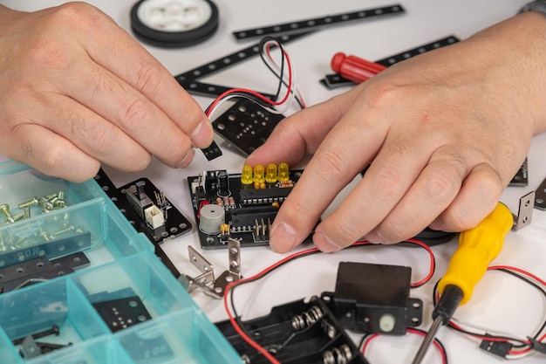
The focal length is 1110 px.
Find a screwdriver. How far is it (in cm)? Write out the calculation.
Position in the image: (354, 67)
Opposite edges: (330, 63), (384, 69)
Apparent span = √((384 − 330)² + (69 − 63)²) = 54 px
Real span ≈ 3.6 cm
Depth = focal length × real span ÷ apparent span = 1110 × 3.6 ÷ 54 = 74.0 cm
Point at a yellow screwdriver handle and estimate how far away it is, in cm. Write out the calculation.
Position in the image: (477, 251)
Opposite edges: (440, 294), (507, 207)
Apparent span = √((507 − 440)² + (294 − 207)²) = 110 px
Real span ≈ 5.8 cm
Depth = focal length × real span ÷ apparent span = 1110 × 5.8 ÷ 110 = 58.5 cm
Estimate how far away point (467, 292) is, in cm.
56.7
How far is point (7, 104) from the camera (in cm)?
60.5
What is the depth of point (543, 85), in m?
0.679
